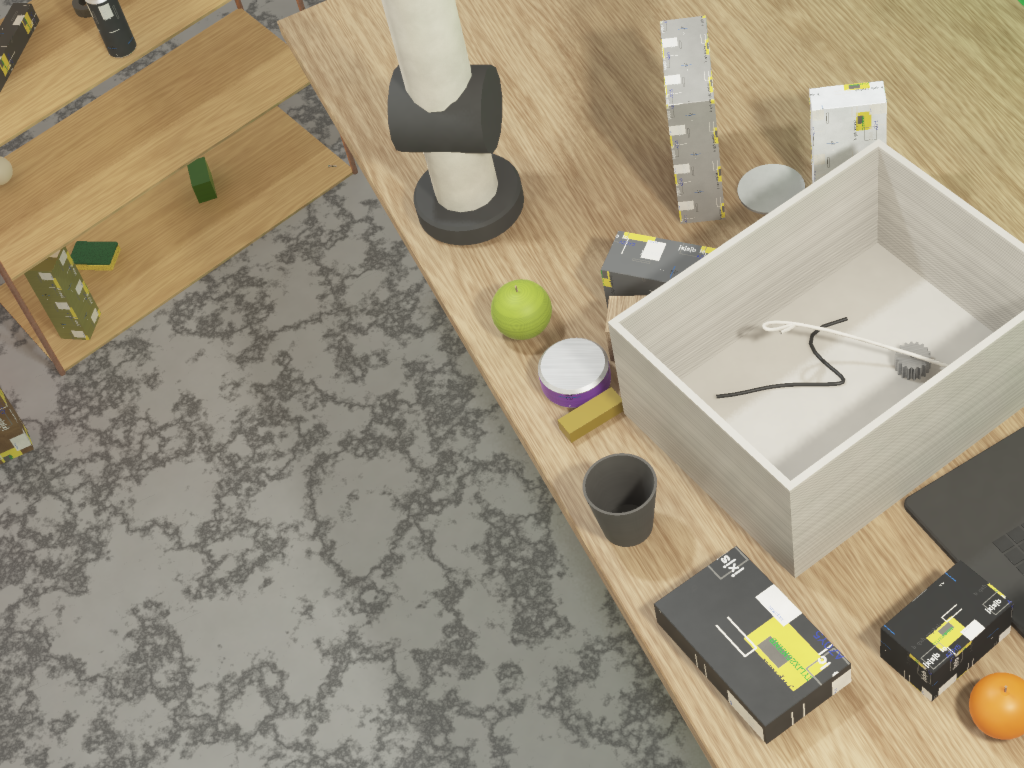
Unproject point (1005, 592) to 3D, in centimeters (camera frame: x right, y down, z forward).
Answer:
(51.5, 21.8, 182.3)

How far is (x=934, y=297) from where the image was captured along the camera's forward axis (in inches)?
82.09

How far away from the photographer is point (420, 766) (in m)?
2.831

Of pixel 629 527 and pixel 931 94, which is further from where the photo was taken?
pixel 931 94

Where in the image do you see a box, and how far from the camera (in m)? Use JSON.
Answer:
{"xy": [946, 630], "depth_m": 1.752}

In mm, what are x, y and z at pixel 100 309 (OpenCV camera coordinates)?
(-839, -152, 3559)

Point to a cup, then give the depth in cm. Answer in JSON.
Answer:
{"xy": [622, 494], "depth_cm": 196.3}

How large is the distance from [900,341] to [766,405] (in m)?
0.180

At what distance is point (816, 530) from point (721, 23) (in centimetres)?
88.8

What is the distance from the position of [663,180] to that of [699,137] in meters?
0.178

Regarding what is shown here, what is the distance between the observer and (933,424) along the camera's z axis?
186.1 cm

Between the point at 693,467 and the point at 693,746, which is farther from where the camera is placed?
the point at 693,746

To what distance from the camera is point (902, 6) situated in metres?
2.405

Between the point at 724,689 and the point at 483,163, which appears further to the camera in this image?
the point at 483,163

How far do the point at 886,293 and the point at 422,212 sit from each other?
23.60 inches

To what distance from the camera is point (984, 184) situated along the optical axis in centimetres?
218.5

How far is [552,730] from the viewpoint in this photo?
2832 mm

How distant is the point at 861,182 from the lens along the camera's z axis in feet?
6.712

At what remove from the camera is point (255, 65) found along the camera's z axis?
3.518 m
